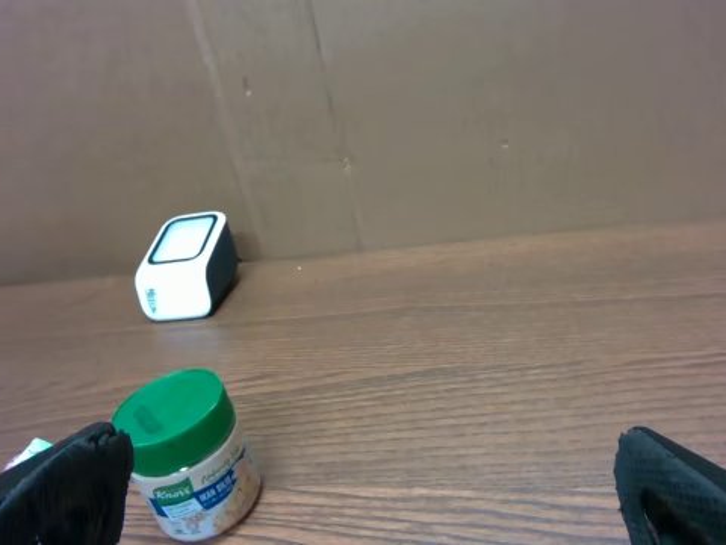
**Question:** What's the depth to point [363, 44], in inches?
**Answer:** 21.6 inches.

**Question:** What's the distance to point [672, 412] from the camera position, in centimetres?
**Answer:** 31.5 centimetres.

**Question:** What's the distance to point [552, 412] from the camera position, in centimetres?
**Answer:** 33.7 centimetres.

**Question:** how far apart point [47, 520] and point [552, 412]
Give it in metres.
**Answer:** 0.326 metres.

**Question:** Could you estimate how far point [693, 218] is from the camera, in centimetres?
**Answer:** 55.7 centimetres.

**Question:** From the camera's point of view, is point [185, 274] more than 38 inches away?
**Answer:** No.

